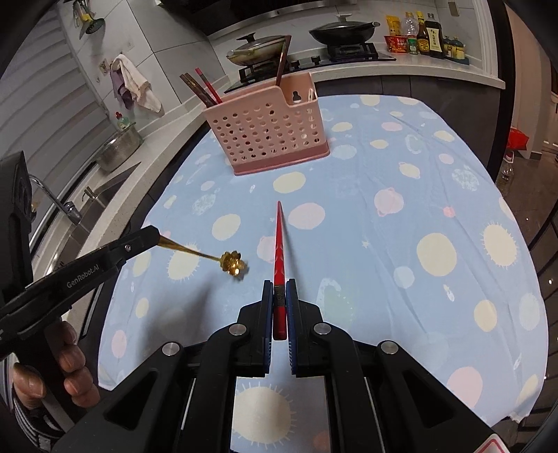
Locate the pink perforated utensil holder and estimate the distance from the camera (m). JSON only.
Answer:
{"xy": [265, 134], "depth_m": 0.324}

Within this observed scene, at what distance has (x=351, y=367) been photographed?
0.053 meters

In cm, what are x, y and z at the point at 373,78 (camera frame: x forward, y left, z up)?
(58.0, -33.8, 56.4)

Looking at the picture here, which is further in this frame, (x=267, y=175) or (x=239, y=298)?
(x=267, y=175)

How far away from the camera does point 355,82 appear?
24.02 inches

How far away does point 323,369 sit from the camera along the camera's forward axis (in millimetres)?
61

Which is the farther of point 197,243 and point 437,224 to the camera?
point 197,243

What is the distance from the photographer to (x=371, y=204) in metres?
0.259

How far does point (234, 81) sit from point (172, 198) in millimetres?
1017

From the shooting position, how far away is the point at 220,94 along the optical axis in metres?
0.818

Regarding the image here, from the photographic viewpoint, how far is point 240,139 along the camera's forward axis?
0.334 m

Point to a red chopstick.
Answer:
(279, 244)

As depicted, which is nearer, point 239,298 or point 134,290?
point 239,298

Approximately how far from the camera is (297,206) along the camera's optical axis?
297mm

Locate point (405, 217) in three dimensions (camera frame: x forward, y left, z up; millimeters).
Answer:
(231, -152, 20)

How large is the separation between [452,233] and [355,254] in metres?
0.127

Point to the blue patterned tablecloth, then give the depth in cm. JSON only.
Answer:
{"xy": [401, 244], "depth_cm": 21.3}

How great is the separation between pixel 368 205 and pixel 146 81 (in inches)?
39.30

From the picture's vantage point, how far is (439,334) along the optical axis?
144 millimetres

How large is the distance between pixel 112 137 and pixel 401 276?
131.4 centimetres

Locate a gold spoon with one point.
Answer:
(223,260)
